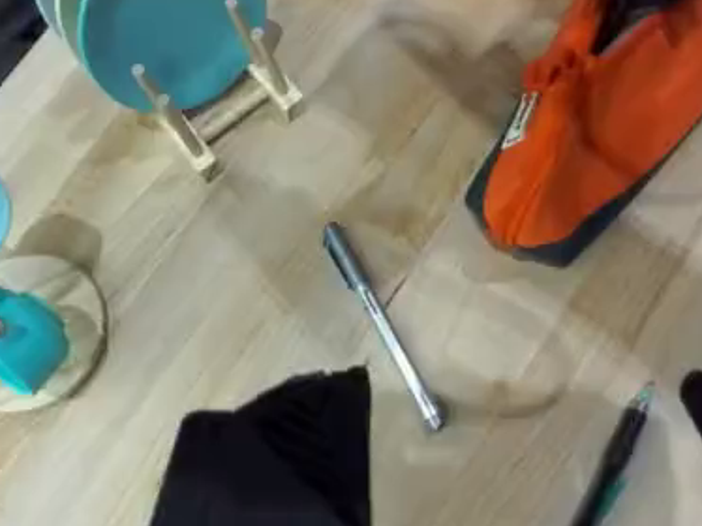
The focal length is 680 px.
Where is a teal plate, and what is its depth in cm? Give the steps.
Pixel: (162, 29)
Endpoints: (79, 49), (244, 49)
Apparent size = 244 − 79 = 165 px
Real size ≈ 10.1 cm
Depth = focal length × real size / apparent size = 680 × 10.1 / 165 = 41.6 cm
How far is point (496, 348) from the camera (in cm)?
40.3
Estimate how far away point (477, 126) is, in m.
0.436
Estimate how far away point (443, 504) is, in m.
0.386
